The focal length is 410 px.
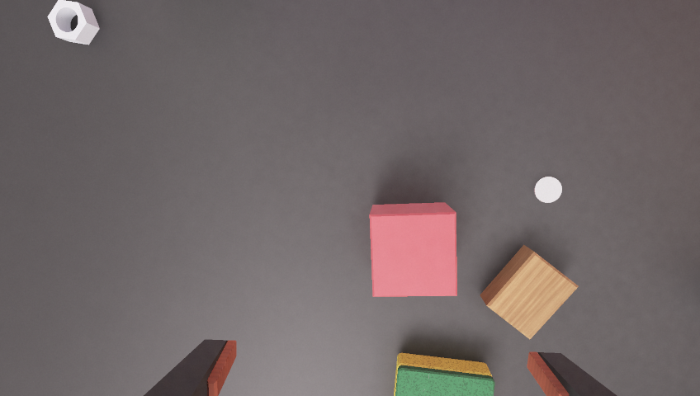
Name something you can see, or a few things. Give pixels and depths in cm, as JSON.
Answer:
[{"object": "nut", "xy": [64, 20], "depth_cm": 29.9}, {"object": "block", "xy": [413, 250], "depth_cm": 24.7}, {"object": "coin", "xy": [547, 189], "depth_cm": 28.3}]

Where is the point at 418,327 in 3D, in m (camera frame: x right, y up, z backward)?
(0.050, -0.096, -0.305)

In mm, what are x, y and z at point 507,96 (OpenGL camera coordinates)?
(107, 69, -281)

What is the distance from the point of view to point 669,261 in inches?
11.13

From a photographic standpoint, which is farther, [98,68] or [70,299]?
[70,299]

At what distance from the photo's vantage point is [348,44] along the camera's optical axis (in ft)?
0.944

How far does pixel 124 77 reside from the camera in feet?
1.003

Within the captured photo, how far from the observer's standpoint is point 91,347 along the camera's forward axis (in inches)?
13.07

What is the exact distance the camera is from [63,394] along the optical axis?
0.339 metres

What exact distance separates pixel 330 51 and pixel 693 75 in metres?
0.240

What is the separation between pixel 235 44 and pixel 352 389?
270 millimetres

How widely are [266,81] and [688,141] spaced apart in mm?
290

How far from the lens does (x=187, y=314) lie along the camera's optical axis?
321 millimetres

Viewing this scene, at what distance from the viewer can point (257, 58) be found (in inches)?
11.61

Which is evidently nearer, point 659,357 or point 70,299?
point 659,357

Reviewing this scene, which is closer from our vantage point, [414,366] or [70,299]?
[414,366]

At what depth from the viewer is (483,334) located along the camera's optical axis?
0.986 feet

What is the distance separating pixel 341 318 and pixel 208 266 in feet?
0.357
